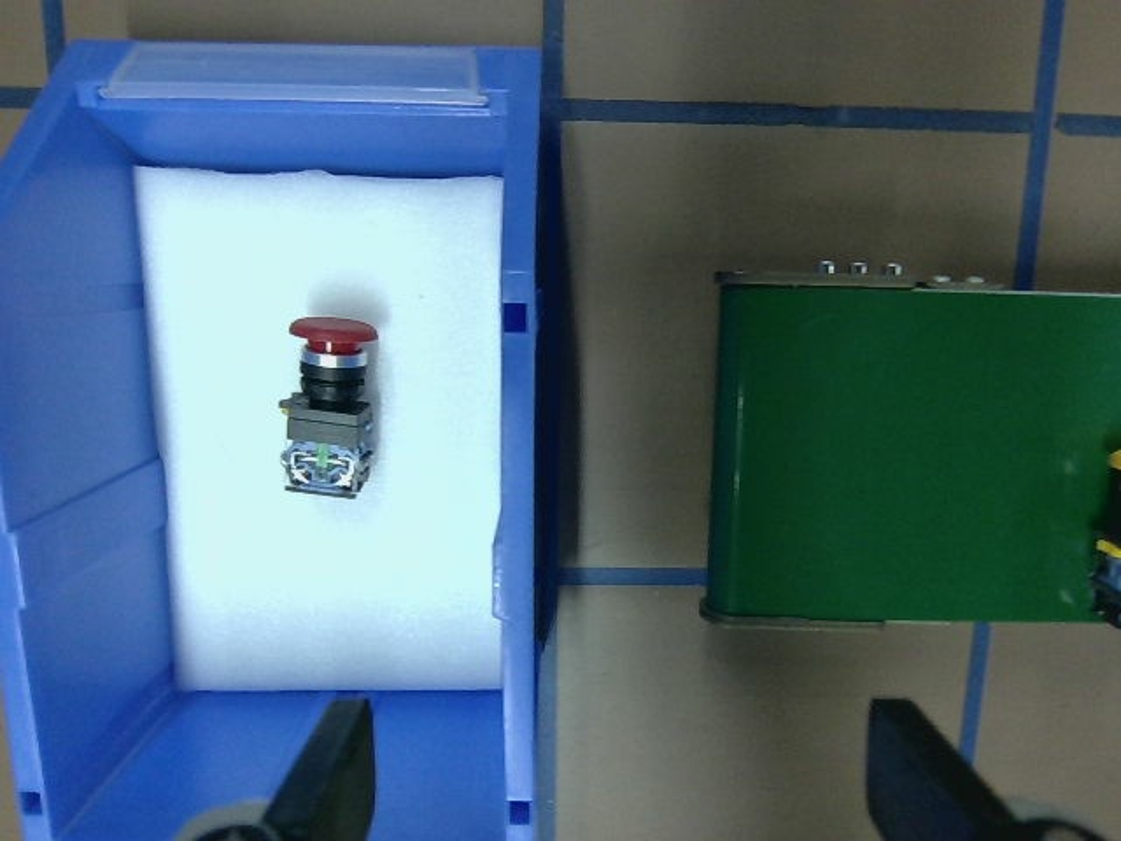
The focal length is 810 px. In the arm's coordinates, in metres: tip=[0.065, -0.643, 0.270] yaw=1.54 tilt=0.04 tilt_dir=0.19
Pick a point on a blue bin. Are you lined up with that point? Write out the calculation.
Blue bin: pixel (123, 754)
Spot straight below the gripper: (588, 458)
Offset right in the picture ≈ -0.214 m
Offset up in the picture ≈ -0.115 m
Picture right, in the arm's axes = (cos(yaw), sin(yaw)) = (cos(1.54), sin(1.54)) = (0.031, 1.000)
Picture up, in the arm's axes = (-sin(yaw), cos(yaw)) = (-1.000, 0.031)
Move = offset right × picture right + offset up × picture up = -0.214 × (0.031, 1.000) + (-0.115) × (-1.000, 0.031) = (0.108, -0.218) m
Goal = tip + move = (0.065, -0.643) + (0.108, -0.218) = (0.173, -0.861) m
Distance to move = √(0.108² + (-0.218)²) = 0.243 m
Lined up (within 0.02 m)? 0.243 ≥ 0.02, so no
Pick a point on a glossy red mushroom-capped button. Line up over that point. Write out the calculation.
Glossy red mushroom-capped button: pixel (340, 337)
Spot straight below the gripper: (588, 458)
Offset right in the picture ≈ -0.107 m
Offset up in the picture ≈ 0.069 m
Picture right, in the arm's axes = (cos(yaw), sin(yaw)) = (cos(1.54), sin(1.54)) = (0.031, 1.000)
Picture up, in the arm's axes = (-sin(yaw), cos(yaw)) = (-1.000, 0.031)
Move = offset right × picture right + offset up × picture up = -0.107 × (0.031, 1.000) + 0.069 × (-1.000, 0.031) = (-0.072, -0.105) m
Goal = tip + move = (0.065, -0.643) + (-0.072, -0.105) = (-0.007, -0.748) m
Distance to move = √((-0.072)² + (-0.105)²) = 0.127 m
Lined up before moving (within 0.02 m)? 0.127 ≥ 0.02, so no
